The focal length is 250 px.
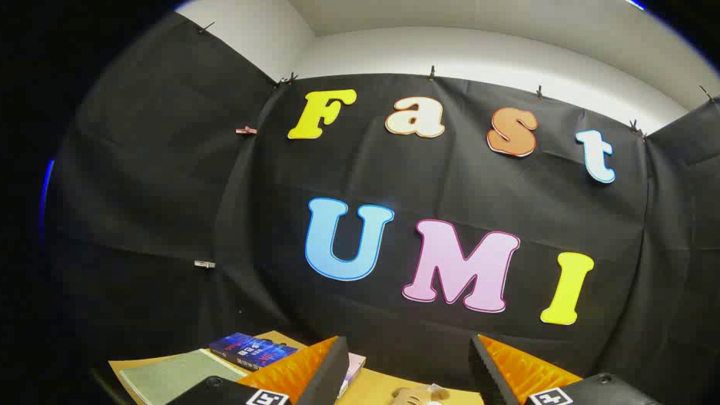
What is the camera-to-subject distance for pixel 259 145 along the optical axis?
51.17 inches

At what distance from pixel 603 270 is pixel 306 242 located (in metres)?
1.17

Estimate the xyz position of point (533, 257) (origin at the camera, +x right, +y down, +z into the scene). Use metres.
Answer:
(0.571, 0.199, 0.673)

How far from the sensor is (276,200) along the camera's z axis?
113.8 centimetres

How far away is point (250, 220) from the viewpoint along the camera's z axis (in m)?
1.18

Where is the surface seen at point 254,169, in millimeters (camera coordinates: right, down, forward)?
(-566, -213, 1259)

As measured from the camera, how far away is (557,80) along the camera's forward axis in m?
0.85

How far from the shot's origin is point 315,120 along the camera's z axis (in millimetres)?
1189

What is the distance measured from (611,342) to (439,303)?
74.3 cm

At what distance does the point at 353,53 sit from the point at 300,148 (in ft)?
2.72

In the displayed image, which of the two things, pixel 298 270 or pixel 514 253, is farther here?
pixel 298 270

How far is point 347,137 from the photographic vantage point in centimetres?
108.1

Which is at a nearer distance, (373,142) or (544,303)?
(544,303)

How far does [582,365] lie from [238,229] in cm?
166.3

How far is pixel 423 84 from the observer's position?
1.03 m

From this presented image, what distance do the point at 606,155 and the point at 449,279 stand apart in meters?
0.89

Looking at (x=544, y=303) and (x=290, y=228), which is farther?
(x=290, y=228)

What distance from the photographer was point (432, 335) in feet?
2.33

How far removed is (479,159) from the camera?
839mm

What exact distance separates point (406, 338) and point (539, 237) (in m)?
0.62

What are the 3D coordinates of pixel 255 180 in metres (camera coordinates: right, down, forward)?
(-0.546, -0.140, 1.232)
